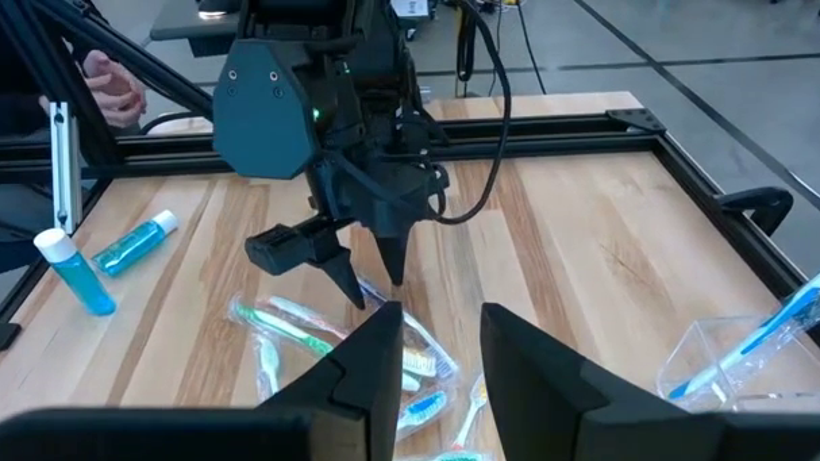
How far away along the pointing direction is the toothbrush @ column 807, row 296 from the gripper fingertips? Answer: approx. 149 millimetres
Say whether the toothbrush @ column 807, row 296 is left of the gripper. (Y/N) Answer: N
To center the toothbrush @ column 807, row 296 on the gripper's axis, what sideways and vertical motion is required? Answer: 246 millimetres right / 72 millimetres down
